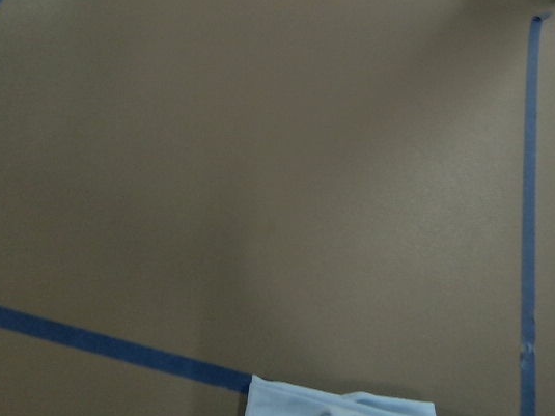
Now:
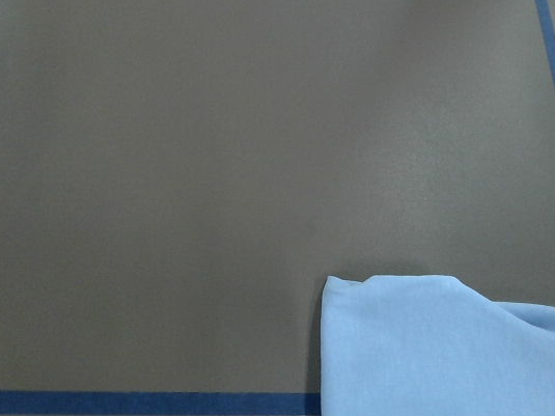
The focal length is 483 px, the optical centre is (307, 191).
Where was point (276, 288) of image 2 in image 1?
[225, 276]
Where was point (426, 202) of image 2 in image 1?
[378, 233]
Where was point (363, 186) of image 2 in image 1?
[325, 206]
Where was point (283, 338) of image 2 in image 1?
[220, 319]
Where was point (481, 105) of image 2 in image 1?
[451, 159]
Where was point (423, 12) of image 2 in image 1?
[420, 69]
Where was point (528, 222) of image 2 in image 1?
[467, 271]
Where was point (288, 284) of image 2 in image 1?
[237, 275]
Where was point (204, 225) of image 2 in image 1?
[178, 208]
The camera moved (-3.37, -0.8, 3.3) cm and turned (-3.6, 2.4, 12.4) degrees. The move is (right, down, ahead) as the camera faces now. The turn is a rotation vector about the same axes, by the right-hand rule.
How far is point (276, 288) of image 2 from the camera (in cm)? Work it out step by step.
Same point in image 1: (225, 276)
Lens distortion: small
Corrected for the turn = (225, 276) rotated by (3.6, -2.4, -12.4) degrees = (222, 263)
Shift in x = 222 - 276 = -54 px
Pixels from centre = 222 - 307 = -85 px
Depth = (focal length × move right - pixels from centre × move ahead) / shift = (483 × (-3.37) - (-85) × 3.3) / (-54) = (-1627.71 - (-280.5)) / (-54) = -1347.21 / (-54) = 24.9 cm
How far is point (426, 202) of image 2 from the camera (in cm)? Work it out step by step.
Same point in image 1: (378, 233)
Lens distortion: small
Corrected for the turn = (378, 233) rotated by (3.6, -2.4, -12.4) degrees = (361, 189)
Shift in x = 361 - 426 = -65 px
Pixels from centre = 361 - 307 = 54 px
Depth = (focal length × move right - pixels from centre × move ahead) / shift = (483 × (-3.37) - 54 × 3.3) / (-65) = (-1627.71 - 178.2) / (-65) = -1805.91 / (-65) = 27.8 cm
